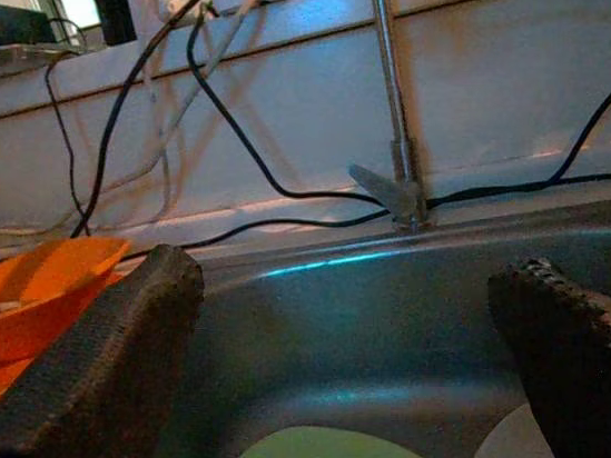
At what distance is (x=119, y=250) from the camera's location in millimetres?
385

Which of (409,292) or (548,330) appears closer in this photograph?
(548,330)

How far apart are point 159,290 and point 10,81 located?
1.809 feet

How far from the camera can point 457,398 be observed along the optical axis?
0.410 meters

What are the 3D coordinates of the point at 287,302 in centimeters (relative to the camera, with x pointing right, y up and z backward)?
(-1.9, -7.2, -43.7)

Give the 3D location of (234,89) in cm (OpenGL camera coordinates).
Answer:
(-7.4, 14.4, -46.4)

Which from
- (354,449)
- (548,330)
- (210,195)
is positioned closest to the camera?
(548,330)

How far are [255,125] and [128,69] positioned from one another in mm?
143

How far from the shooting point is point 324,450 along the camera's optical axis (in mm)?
399

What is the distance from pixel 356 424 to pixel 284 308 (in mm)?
130

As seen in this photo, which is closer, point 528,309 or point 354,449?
point 528,309

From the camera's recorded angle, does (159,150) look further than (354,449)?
Yes

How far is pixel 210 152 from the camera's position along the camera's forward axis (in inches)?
19.66

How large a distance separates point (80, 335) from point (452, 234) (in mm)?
379

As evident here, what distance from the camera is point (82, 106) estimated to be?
0.500 meters

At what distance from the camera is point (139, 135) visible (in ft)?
1.637

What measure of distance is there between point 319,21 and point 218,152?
174mm

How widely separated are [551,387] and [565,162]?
1.357ft

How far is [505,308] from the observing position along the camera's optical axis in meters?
0.093

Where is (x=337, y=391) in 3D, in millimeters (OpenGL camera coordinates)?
(31, -164, -444)

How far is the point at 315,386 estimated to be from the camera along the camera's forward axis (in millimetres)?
449

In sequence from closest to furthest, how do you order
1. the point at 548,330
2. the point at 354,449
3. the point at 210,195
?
the point at 548,330 < the point at 354,449 < the point at 210,195

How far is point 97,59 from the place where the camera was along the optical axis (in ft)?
1.562
